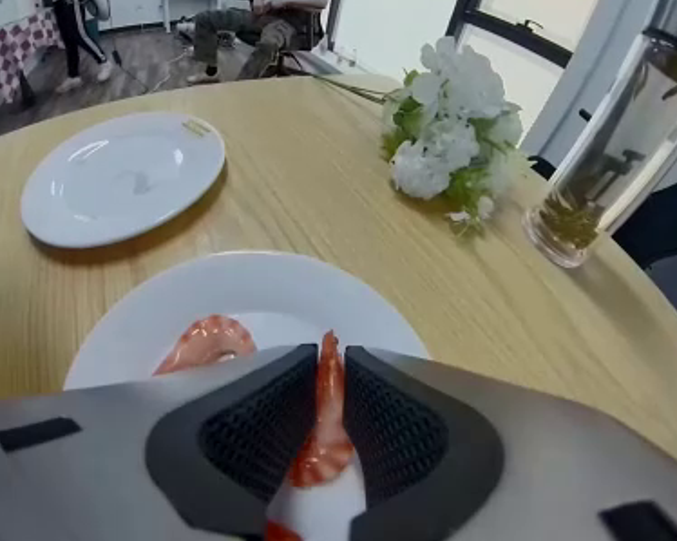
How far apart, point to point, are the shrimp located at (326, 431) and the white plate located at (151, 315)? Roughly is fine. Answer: 87 millimeters
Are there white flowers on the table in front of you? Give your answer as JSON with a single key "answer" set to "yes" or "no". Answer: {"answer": "yes"}
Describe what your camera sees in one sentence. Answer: A gripper with black, textured fingers is holding a shrimp-like item above a white plate on a light wooden table, with another plate, white flowers and a clear glass container nearby.
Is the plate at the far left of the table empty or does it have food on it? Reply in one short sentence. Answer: It is empty.
